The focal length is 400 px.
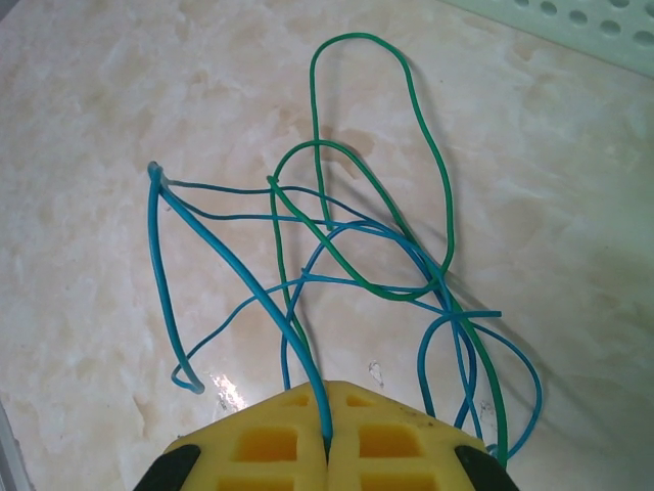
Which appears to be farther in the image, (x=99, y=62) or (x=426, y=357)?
(x=99, y=62)

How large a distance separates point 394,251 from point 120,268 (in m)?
0.19

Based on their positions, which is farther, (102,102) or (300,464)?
(102,102)

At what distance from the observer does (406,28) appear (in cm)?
24.9

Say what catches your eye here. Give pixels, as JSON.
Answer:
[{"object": "blue cable", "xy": [237, 273]}, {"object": "green cable", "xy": [441, 174]}]

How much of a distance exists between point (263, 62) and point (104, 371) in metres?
0.23

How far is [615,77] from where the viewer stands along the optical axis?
0.630ft

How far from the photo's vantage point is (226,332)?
225mm

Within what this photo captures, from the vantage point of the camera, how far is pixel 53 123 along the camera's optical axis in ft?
1.20

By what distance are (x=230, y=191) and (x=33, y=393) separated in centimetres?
18.8

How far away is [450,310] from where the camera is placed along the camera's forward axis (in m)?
0.18

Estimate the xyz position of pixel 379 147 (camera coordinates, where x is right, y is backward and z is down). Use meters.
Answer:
(0.030, -0.228, -0.058)

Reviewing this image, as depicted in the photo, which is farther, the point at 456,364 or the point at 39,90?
the point at 39,90

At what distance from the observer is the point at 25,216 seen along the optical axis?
13.10 inches

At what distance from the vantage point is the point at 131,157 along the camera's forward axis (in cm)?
30.7

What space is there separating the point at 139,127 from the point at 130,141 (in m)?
0.01

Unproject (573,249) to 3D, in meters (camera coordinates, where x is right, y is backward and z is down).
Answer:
(0.108, -0.175, 0.000)

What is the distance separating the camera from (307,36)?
0.916 ft
